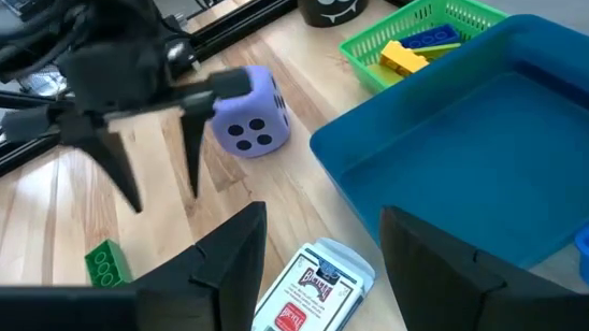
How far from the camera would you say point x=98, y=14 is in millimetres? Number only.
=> 241
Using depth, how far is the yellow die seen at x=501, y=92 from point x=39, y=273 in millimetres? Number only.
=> Yellow die not visible.
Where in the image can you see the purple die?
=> x=249, y=125
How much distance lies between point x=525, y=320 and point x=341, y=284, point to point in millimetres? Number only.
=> 249
